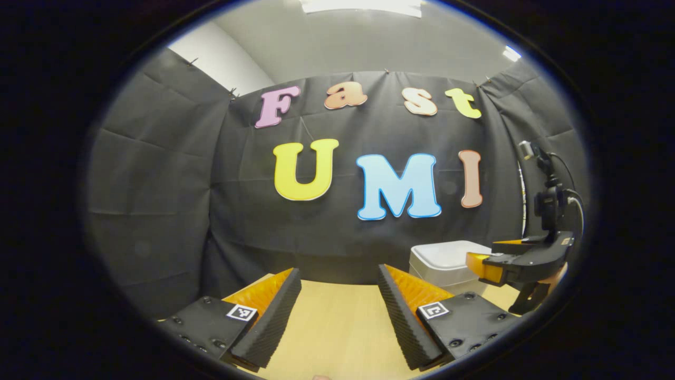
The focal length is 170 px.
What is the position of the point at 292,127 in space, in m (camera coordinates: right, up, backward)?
(-0.258, 0.456, -0.907)

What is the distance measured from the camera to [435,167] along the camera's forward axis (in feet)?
2.467

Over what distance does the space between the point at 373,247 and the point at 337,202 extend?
300mm

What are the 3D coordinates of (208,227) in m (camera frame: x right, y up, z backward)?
(-0.882, -0.247, -0.904)

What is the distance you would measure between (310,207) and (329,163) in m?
0.270

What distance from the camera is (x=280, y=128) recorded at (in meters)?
0.918

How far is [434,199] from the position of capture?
726 mm

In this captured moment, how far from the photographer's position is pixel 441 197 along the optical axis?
2.390 ft

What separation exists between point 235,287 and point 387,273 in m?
1.194

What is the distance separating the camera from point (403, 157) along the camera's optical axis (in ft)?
2.595

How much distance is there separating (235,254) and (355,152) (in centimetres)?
98.2

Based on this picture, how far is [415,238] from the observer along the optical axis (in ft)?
2.380

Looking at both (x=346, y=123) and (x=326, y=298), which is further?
(x=346, y=123)

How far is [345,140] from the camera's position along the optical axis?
847mm

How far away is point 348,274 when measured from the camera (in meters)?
0.767

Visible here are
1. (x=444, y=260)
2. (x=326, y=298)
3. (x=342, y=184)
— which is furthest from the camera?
(x=342, y=184)

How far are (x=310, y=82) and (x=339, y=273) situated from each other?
4.588 feet

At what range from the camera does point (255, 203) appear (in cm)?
87.5

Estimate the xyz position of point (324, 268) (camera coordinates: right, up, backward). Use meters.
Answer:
(-0.058, -0.421, -0.788)

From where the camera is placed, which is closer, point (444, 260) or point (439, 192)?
point (444, 260)

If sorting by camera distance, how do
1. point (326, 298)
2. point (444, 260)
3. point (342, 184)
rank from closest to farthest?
point (444, 260)
point (326, 298)
point (342, 184)

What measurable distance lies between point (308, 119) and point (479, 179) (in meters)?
1.072
